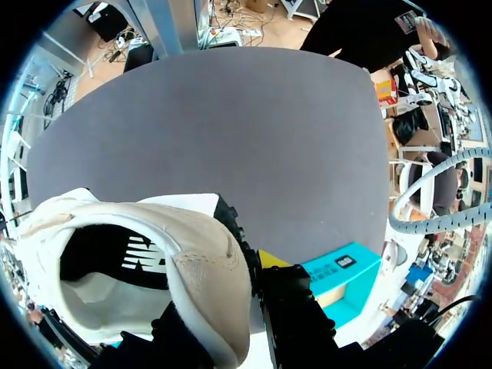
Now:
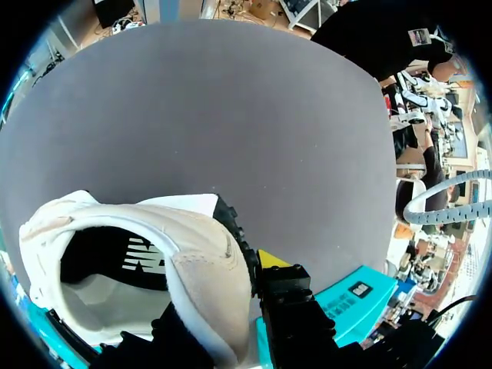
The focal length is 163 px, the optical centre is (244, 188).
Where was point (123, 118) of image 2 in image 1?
[156, 141]
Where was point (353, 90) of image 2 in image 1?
[334, 88]
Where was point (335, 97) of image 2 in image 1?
[313, 100]
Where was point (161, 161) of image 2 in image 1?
[185, 167]
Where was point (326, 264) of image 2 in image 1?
[311, 236]
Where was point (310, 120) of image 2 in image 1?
[287, 125]
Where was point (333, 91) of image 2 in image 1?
[311, 95]
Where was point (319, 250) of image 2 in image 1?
[302, 223]
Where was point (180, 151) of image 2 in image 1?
[196, 160]
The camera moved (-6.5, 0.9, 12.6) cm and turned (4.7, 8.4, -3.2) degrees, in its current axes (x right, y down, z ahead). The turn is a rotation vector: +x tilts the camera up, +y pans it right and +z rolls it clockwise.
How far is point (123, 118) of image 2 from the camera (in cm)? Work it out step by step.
Same point in image 1: (156, 141)
Lens distortion: too large to triangulate
Depth ≈ 17.6 cm
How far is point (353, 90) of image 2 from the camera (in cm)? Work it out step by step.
Same point in image 1: (334, 88)
Lens distortion: too large to triangulate
Depth ≈ 31.2 cm
